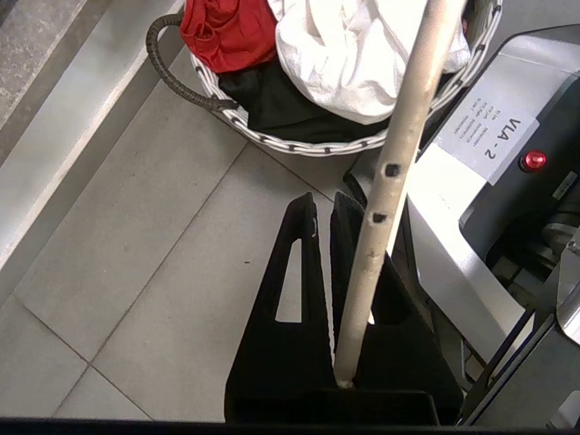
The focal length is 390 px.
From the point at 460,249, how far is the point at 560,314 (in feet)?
0.428

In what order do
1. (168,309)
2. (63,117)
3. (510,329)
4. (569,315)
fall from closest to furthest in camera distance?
(569,315) < (510,329) < (63,117) < (168,309)

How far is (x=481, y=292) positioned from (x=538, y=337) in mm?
87

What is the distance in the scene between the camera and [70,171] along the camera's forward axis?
792 millimetres

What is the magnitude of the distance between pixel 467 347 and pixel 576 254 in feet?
0.610

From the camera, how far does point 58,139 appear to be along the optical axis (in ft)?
2.389

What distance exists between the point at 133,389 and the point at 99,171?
0.478 meters

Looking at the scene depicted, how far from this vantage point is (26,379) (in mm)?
869

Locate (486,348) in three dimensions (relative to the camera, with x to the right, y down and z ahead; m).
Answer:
(0.261, 0.175, 0.523)

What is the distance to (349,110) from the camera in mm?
419

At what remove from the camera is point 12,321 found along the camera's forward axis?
2.857ft

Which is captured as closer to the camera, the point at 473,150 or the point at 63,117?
the point at 473,150

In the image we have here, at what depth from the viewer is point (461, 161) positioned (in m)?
0.519

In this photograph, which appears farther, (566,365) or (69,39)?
(69,39)

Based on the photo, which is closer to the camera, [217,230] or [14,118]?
[14,118]

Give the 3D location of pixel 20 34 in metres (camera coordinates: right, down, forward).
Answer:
(-0.395, -0.267, 0.573)

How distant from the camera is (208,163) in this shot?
0.824m

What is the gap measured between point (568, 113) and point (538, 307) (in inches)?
10.05

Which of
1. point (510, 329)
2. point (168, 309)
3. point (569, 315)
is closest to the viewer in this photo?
point (569, 315)

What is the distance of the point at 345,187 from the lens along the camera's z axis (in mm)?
796

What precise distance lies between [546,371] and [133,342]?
0.753 meters

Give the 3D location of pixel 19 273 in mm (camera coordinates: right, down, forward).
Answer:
(-594, 124, 853)

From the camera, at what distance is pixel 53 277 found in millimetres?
861
